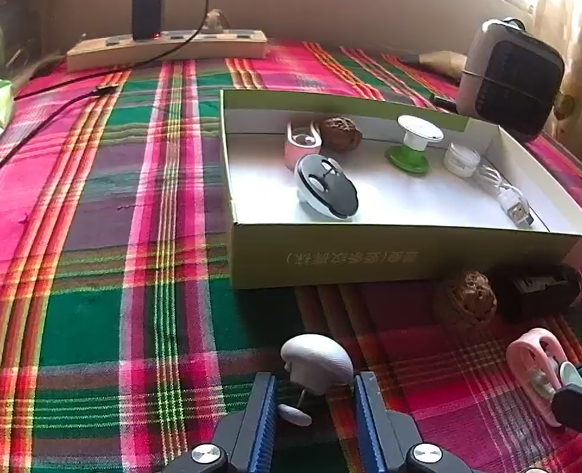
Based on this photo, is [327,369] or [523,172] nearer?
[327,369]

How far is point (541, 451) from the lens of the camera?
0.109 meters

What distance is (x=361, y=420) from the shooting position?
0.093 m

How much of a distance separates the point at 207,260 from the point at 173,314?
0.032 metres

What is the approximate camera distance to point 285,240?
0.137 m

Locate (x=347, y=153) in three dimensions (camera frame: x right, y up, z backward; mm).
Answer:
(40, 60, -255)

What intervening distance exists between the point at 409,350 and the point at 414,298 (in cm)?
3.0

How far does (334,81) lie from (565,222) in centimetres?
28.0

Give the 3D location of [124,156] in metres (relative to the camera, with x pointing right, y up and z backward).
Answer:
(-0.111, 0.056, -0.224)

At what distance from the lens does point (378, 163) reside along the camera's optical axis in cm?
25.1

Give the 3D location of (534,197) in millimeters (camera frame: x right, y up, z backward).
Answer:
(194, 39, -248)

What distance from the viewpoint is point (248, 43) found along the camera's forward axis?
1.336ft

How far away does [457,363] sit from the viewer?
0.141 m

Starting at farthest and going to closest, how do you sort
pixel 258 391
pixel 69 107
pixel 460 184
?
1. pixel 69 107
2. pixel 460 184
3. pixel 258 391

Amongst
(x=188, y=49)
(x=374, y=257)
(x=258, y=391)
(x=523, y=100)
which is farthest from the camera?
(x=188, y=49)

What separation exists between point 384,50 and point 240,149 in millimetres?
502

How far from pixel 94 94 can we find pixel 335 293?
29.5 centimetres

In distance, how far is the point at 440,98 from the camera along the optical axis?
40.2cm

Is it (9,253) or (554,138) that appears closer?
(9,253)

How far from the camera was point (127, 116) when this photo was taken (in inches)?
10.55

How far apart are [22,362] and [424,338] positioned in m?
0.173

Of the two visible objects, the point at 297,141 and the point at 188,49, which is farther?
the point at 188,49

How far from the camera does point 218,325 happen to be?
14.1 cm
